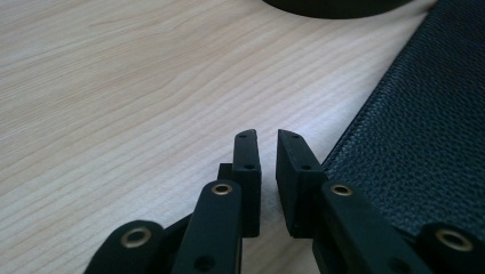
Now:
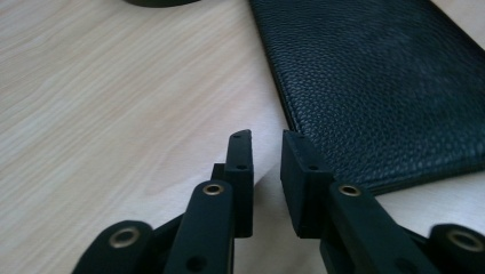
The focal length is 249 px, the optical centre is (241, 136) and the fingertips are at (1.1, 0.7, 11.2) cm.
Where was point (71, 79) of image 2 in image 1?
[210, 79]
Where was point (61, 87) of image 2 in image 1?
[199, 86]
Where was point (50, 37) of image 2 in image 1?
[180, 24]
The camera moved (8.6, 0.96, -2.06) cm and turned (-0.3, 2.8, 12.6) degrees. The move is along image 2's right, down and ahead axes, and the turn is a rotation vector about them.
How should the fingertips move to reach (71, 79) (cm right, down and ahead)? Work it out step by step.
Match in image 1: (210, 79)
Lens distortion: small
Without the rotation = (210, 79) rotated by (0.3, -2.8, -12.6) degrees = (186, 87)
Disparity in x = 186 - 71 = 115 px
Pixels from centre = 186 - 241 = -55 px
Depth = (focal length * move right - pixels from centre * move ahead) / disparity = (249 * 8.6 - (-55) * (-2.06)) / 115 = (2141.4 - 113.3) / 115 = 2028.1 / 115 = 17.6 cm
Right of the camera = (x - centre x) * depth / focal length = (71 - 241) * 17.6 / 249 = -12.0 cm
Down from the camera = (y - centre y) * depth / focal length = (79 - 136) * 17.6 / 249 = -4.0 cm
Offset = (right, down, depth) - fingertips = (-12.0, -4.0, 17.6) - (1.1, 0.7, 11.2) = (-13.1, -4.7, 6.4) cm
Between the fingers? no
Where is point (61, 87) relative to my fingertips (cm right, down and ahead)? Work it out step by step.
Match in image 1: (199, 86)
Lens distortion: small
Without the rotation = (199, 86) rotated by (0.3, -2.8, -12.6) degrees = (176, 96)
Disparity in x = 176 - 61 = 115 px
Pixels from centre = 176 - 241 = -65 px
Depth = (focal length * move right - pixels from centre * move ahead) / disparity = (249 * 8.6 - (-65) * (-2.06)) / 115 = (2141.4 - 133.9) / 115 = 2007.5 / 115 = 17.5 cm
Right of the camera: about -12.8 cm
Down from the camera: about -3.5 cm
Offset = (right, down, depth) - fingertips = (-12.8, -3.5, 17.5) - (1.1, 0.7, 11.2) = (-13.9, -4.2, 6.3) cm
Between the fingers? no
